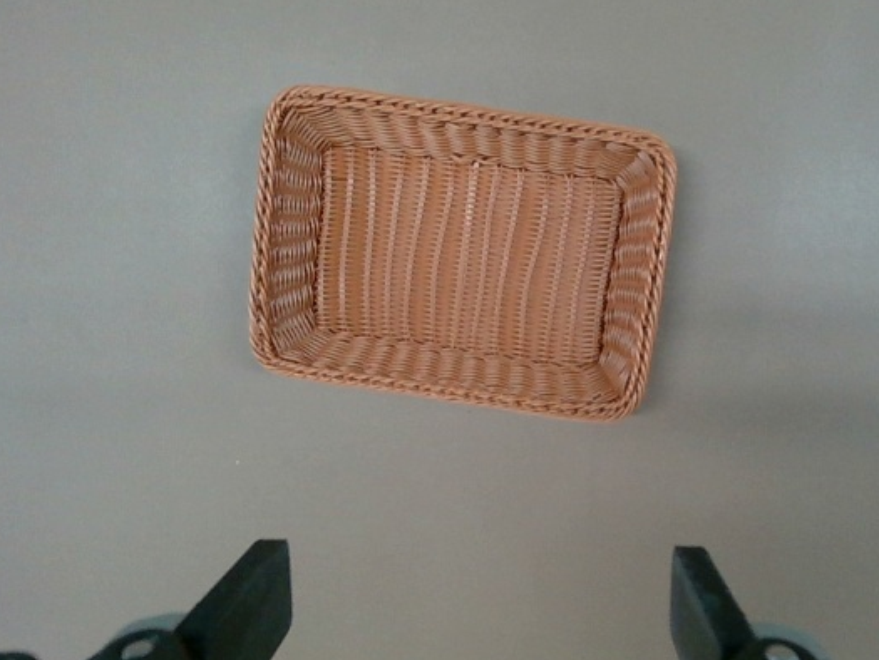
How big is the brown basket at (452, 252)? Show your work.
Actual size ~ 34.4 cm
Opposite edges: (257, 224), (661, 281)
Size in the image = sqrt((661 - 257)**2 + (281 - 224)**2) = 408 px
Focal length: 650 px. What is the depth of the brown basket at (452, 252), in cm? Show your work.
Depth = focal length * actual size / size in the image = 650 * 34.4 / 408 = 54.8 cm
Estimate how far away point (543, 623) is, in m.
0.645
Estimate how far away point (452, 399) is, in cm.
56.3
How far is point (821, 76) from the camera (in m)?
0.575
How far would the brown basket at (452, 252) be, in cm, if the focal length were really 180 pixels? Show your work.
Depth = focal length * actual size / size in the image = 180 * 34.4 / 408 = 15.2 cm
